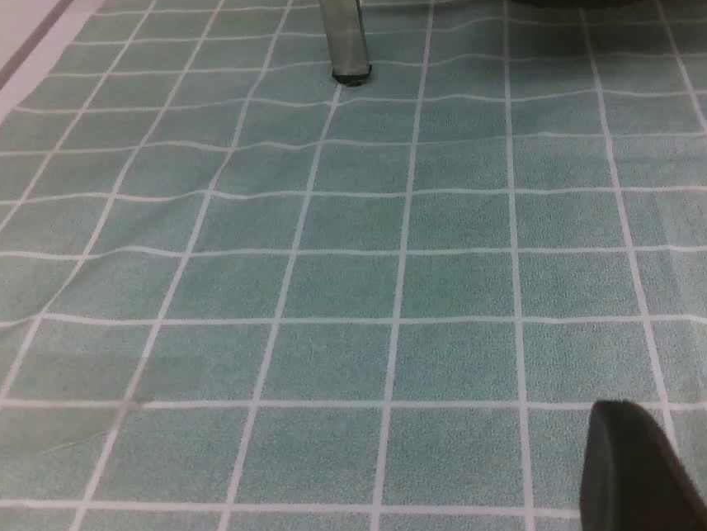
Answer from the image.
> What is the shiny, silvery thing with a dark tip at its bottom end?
It looks like a metal leg with a dark foot, standing on the cloth.
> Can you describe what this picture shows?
A green cloth with a pale grid pattern covers a surface, with a metal leg standing on it near the top and a dark gripper part poking in at the lower right.
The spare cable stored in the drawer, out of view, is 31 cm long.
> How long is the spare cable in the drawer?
The spare cable is 31 cm long.
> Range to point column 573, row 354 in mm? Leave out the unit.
265
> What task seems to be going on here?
No clear task can be made out, as the gripper is just over the cloth and isn't visibly holding anything.
